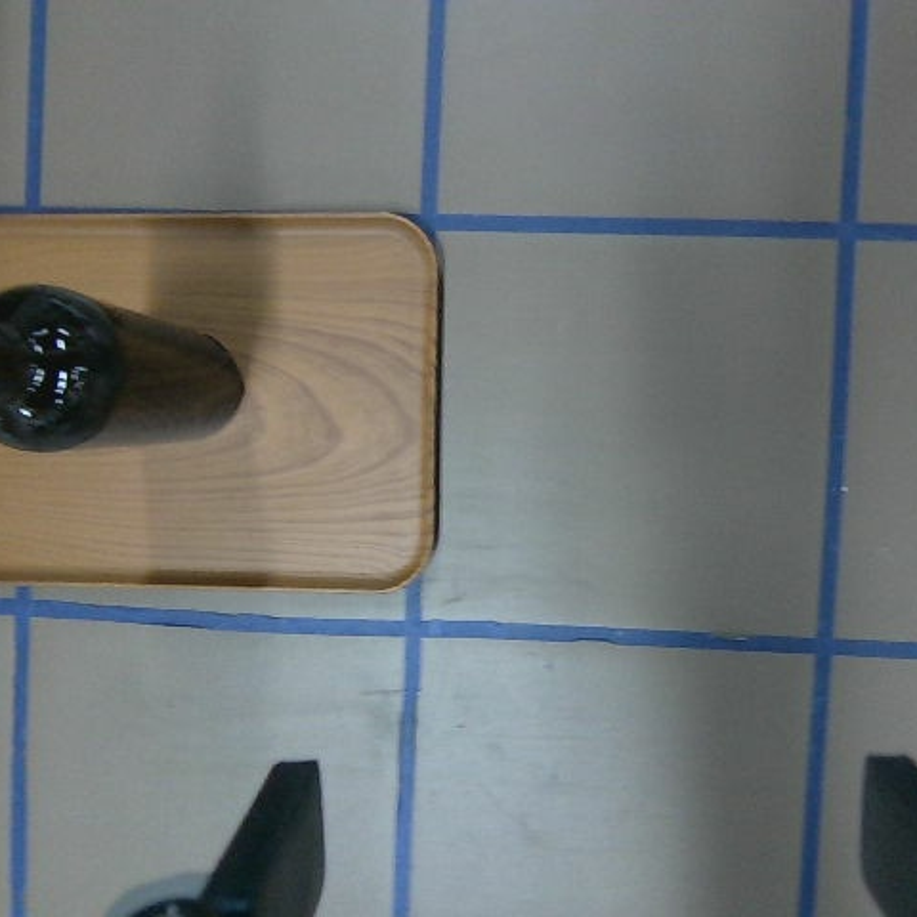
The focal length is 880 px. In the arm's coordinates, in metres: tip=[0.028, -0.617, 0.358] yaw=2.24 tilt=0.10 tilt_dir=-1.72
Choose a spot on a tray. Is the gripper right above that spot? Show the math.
Tray: at (310, 495)
Where the gripper would land: (579, 536)
Error right in the image ≈ -0.160 m
Error up in the image ≈ 0.026 m
Image right, in the arm's axes = (cos(yaw), sin(yaw)) = (cos(2.24), sin(2.24)) = (-0.620, 0.784)
Image up, in the arm's axes = (-sin(yaw), cos(yaw)) = (-0.784, -0.620)
Move = error right * image right + error up * image up = -0.160 * (-0.620, 0.784) + 0.026 * (-0.784, -0.620) = (0.079, -0.142) m
Goal = tip + move = (0.028, -0.617) + (0.079, -0.142) = (0.107, -0.759) m
Length of the move = sqrt(0.079^2 + (-0.142)^2) = 0.162 m
Lined up (within 0.02 m)? 0.162 >= 0.02, so no
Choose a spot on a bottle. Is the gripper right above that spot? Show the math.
Bottle: at (50, 371)
Where the gripper would land: (579, 536)
Error right in the image ≈ -0.210 m
Error up in the image ≈ 0.089 m
Image right, in the arm's axes = (cos(yaw), sin(yaw)) = (cos(2.24), sin(2.24)) = (-0.620, 0.784)
Image up, in the arm's axes = (-sin(yaw), cos(yaw)) = (-0.784, -0.620)
Move = error right * image right + error up * image up = -0.210 * (-0.620, 0.784) + 0.089 * (-0.784, -0.620) = (0.060, -0.220) m
Goal = tip + move = (0.028, -0.617) + (0.060, -0.220) = (0.088, -0.837) m
Length of the move = sqrt(0.060^2 + (-0.220)^2) = 0.228 m
Lined up (within 0.02 m)? 0.228 >= 0.02, so no
